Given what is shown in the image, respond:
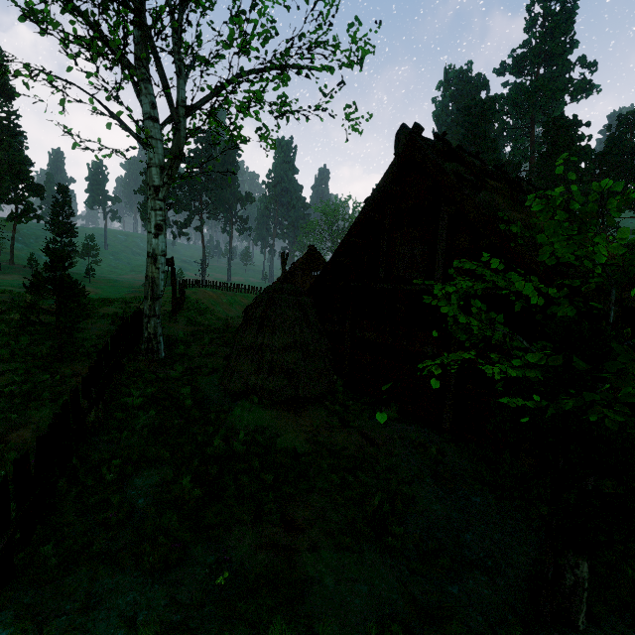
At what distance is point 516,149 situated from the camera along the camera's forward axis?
64.1 metres

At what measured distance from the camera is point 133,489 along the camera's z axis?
217 inches

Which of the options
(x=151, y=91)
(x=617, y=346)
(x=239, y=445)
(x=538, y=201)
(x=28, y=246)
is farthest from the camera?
(x=28, y=246)

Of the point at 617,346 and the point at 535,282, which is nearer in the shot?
the point at 617,346

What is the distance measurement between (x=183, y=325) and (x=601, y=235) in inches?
728

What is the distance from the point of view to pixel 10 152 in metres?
50.2

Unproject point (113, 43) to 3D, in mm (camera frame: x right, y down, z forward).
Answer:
(-5353, -7203, 8336)

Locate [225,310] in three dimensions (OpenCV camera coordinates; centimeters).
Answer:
(-1163, -94, 4025)

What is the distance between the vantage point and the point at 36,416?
7.50 metres

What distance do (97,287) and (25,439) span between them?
154 ft

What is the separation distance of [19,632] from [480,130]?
247 ft

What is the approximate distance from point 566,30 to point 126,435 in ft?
306

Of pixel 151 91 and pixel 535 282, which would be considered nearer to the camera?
pixel 535 282

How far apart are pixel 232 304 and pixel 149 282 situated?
33.2 m

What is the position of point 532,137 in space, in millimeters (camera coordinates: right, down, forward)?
(44780, -37541, 66188)

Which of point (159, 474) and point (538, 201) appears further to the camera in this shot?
point (159, 474)

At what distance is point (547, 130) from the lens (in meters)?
51.2

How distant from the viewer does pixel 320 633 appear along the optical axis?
11.1 feet

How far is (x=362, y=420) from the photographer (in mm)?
8328

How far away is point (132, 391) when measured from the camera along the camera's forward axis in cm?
771

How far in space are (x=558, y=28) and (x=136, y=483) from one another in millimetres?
96162

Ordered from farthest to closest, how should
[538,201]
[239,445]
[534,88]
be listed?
[534,88]
[239,445]
[538,201]

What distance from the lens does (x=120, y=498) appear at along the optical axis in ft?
17.3
